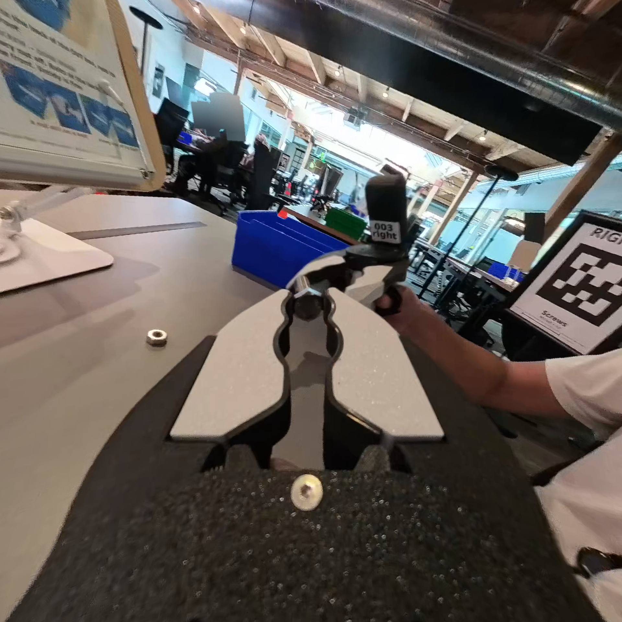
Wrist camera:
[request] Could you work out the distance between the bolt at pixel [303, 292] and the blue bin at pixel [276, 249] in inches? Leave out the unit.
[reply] 14.8
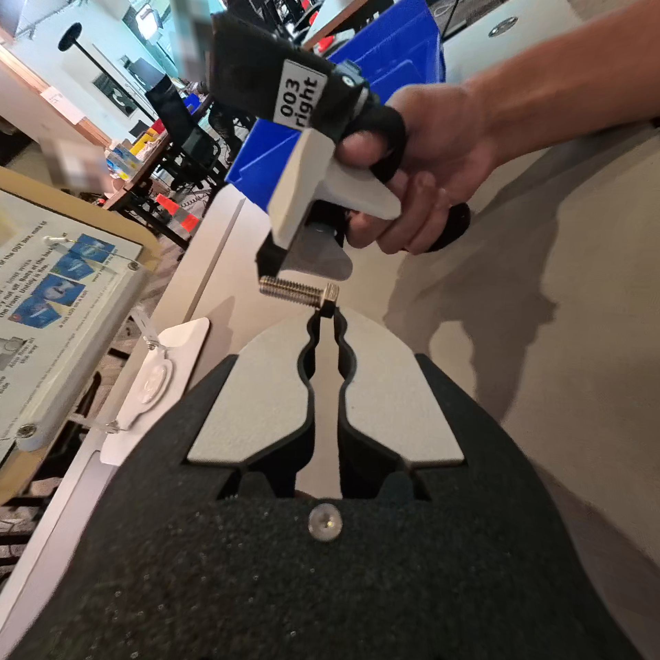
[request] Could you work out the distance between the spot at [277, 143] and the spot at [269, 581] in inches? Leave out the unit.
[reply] 24.4
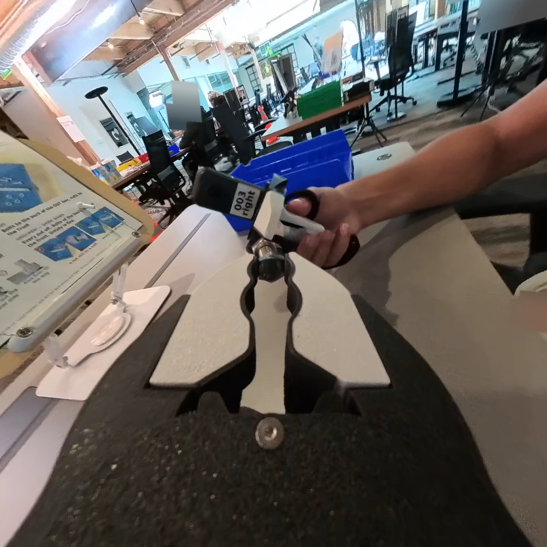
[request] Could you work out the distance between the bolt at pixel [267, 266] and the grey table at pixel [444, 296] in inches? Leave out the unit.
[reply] 8.9
